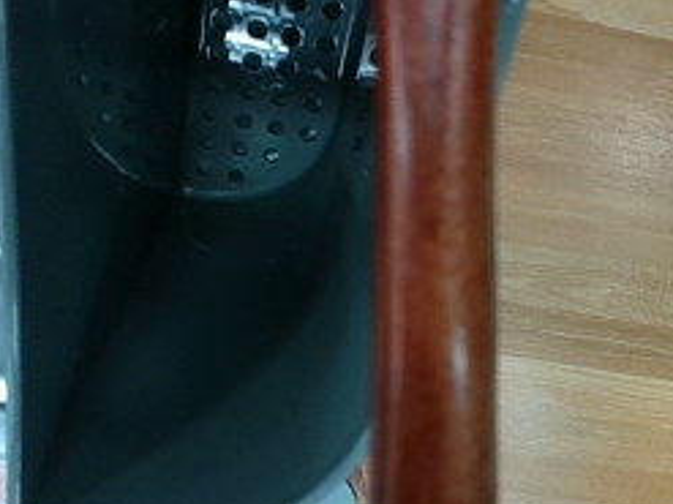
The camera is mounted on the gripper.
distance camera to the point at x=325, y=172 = 8.1 inches
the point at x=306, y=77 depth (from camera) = 8.0 inches
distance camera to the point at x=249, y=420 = 6.2 inches
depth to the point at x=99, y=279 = 6.2 inches
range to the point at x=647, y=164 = 11.0 inches
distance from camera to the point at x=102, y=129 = 5.5 inches
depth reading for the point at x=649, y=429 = 14.1 inches
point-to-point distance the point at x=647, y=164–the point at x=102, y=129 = 7.9 inches
